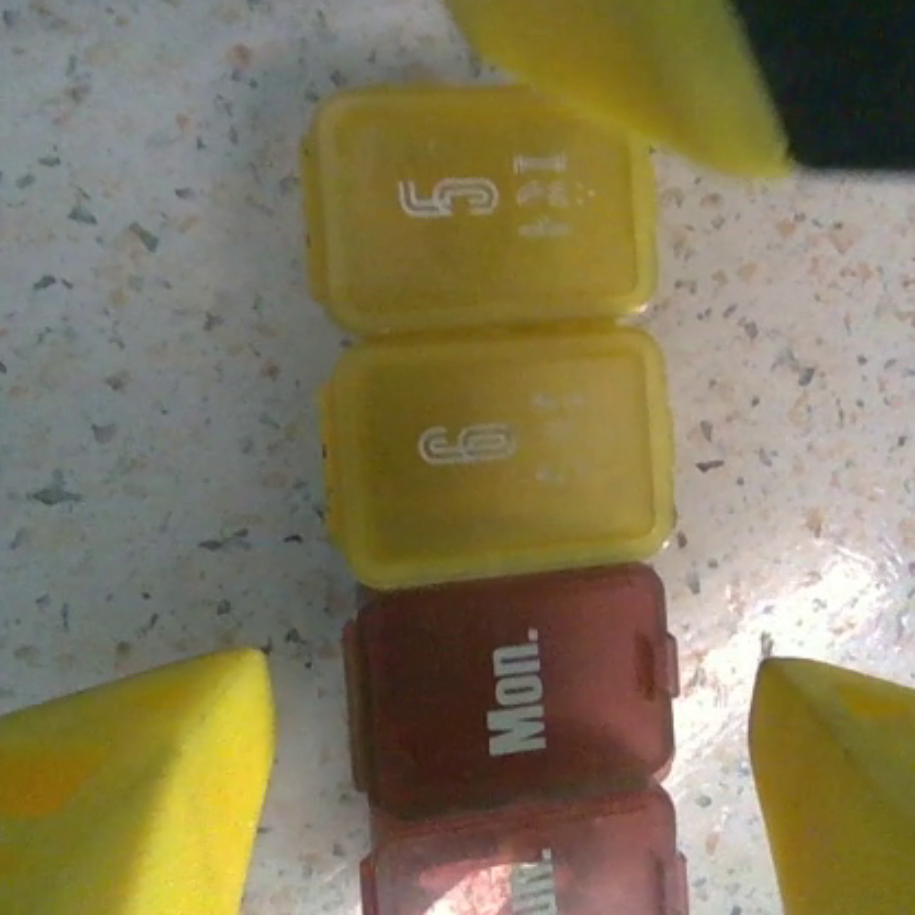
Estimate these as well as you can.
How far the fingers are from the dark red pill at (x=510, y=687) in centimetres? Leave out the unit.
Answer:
0.9
